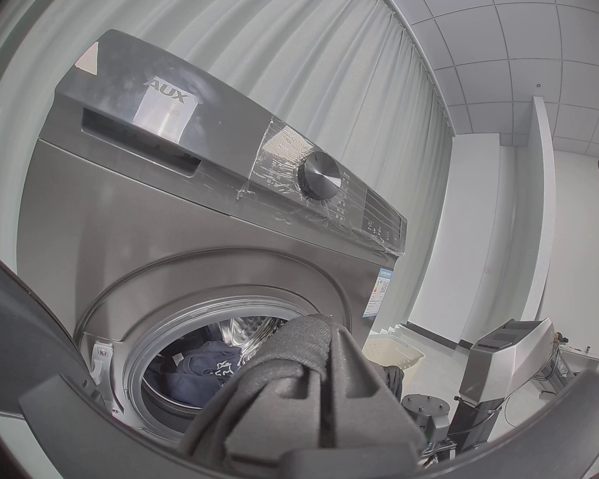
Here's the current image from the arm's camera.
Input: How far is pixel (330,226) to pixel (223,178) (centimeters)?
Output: About 15.3 cm.
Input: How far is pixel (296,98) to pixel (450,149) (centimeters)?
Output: About 265.2 cm.
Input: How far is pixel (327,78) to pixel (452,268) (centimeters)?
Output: About 240.4 cm.
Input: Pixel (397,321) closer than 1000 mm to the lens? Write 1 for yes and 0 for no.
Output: 0
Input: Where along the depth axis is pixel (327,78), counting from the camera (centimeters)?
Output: About 82.6 cm.
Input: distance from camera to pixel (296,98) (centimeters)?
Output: About 77.5 cm.
